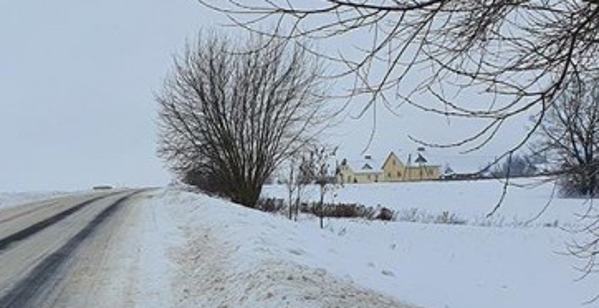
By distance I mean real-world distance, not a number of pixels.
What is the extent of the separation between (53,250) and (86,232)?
3499 mm

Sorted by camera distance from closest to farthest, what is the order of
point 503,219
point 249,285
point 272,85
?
1. point 249,285
2. point 272,85
3. point 503,219

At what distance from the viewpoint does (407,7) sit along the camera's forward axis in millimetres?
3940

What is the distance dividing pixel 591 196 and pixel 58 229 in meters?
13.7

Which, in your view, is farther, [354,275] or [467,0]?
[354,275]

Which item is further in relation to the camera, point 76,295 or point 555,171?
point 76,295

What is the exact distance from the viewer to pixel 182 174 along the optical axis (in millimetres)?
35383

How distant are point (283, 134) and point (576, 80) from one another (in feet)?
74.7

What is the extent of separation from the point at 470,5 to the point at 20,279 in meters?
7.85

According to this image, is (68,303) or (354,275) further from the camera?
(354,275)

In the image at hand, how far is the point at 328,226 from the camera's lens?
949 inches

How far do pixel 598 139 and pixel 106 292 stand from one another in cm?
594

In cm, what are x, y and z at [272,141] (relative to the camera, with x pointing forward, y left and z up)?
(2711, 111, 48)

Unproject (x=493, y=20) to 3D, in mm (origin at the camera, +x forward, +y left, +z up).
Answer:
(4174, -1137, 781)

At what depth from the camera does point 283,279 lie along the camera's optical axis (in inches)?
298

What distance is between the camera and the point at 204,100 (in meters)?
27.8

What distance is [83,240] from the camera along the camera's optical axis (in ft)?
47.3

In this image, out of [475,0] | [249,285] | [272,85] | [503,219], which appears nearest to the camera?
[475,0]

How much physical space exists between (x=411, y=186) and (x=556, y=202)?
883 inches

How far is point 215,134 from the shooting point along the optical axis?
27483mm

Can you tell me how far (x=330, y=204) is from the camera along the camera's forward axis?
33.5 metres

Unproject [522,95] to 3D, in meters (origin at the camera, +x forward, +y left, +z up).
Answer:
(4.17, -1.30, 0.34)

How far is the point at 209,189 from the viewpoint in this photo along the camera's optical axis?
108 feet
